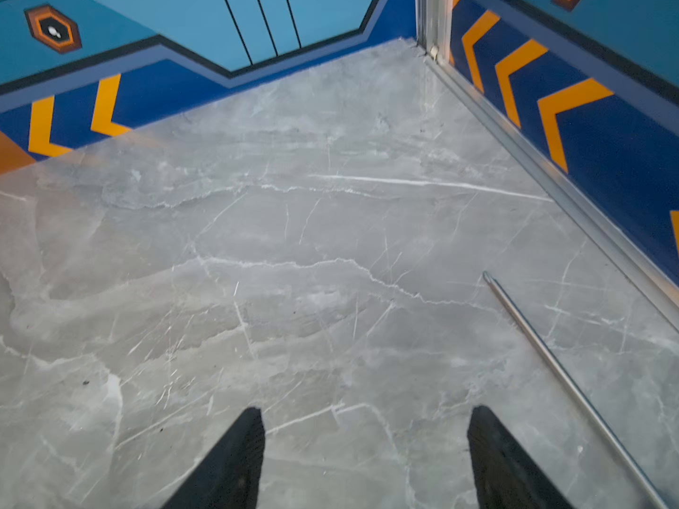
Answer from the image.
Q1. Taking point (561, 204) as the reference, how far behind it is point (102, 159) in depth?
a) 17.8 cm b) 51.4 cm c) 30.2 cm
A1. a

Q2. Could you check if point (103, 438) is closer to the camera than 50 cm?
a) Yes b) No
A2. a

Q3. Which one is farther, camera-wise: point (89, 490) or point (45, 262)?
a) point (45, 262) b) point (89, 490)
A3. a

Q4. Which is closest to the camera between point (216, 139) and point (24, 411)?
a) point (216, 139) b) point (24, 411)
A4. b

